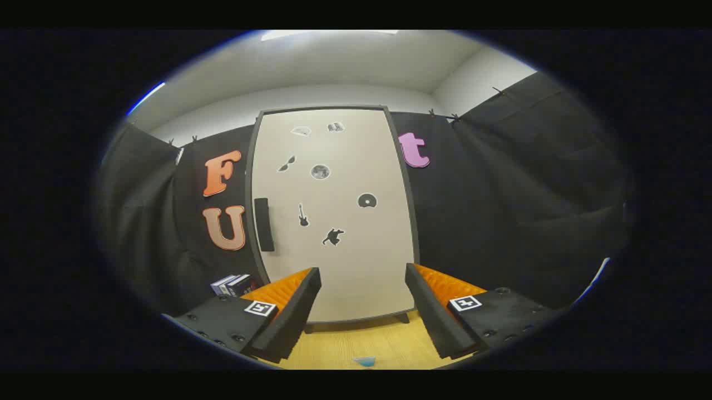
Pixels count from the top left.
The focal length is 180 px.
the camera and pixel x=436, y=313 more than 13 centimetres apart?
No
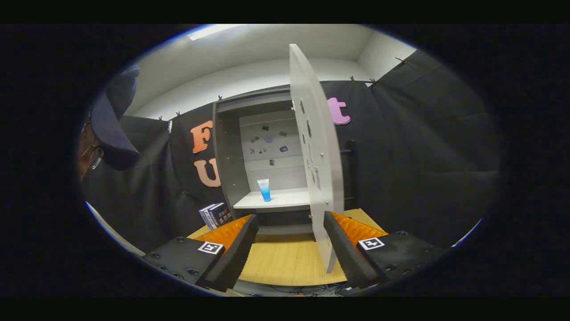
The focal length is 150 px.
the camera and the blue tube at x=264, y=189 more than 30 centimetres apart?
Yes
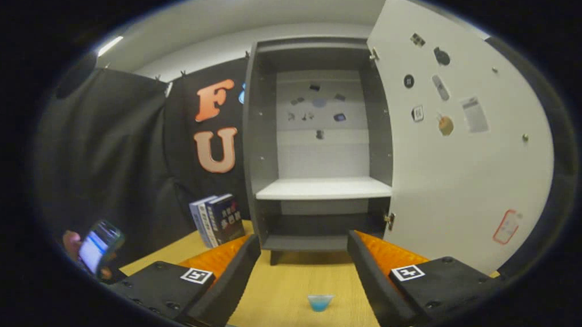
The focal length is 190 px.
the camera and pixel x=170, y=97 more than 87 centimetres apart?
Yes
